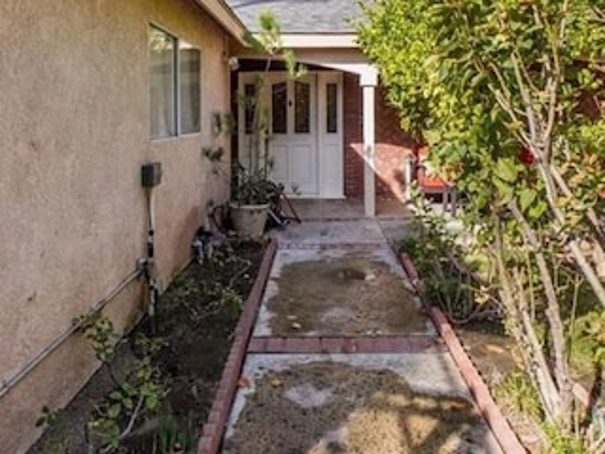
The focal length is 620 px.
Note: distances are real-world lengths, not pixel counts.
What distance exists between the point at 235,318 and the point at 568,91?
3380 millimetres

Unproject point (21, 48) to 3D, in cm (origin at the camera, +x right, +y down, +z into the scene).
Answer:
(-142, -91, 311)

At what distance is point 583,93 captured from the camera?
2.69 m

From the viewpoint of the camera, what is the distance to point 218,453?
10.9 feet

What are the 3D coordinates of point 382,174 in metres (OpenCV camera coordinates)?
(1.54, -1.02, 11.93)

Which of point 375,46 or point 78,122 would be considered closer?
point 78,122

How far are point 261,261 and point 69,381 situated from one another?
3495 millimetres

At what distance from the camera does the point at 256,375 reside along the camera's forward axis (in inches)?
168

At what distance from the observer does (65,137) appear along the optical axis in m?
3.69

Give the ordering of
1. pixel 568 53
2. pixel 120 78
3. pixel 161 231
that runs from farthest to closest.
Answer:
pixel 161 231, pixel 120 78, pixel 568 53

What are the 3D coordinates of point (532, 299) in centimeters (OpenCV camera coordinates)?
(130, 41, 356)

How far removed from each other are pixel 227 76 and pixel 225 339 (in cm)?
623

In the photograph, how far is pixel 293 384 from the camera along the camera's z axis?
4.13 m

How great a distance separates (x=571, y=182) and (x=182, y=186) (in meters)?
4.97

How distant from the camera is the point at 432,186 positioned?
1052cm

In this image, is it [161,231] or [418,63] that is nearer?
[418,63]

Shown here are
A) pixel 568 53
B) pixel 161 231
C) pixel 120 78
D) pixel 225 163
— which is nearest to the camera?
pixel 568 53

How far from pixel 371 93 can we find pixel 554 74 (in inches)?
292

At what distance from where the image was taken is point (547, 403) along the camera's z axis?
3.37 m

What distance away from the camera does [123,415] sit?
372 cm

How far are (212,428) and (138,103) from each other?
9.42ft

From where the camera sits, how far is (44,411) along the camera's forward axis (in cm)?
317

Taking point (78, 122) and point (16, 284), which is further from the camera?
point (78, 122)
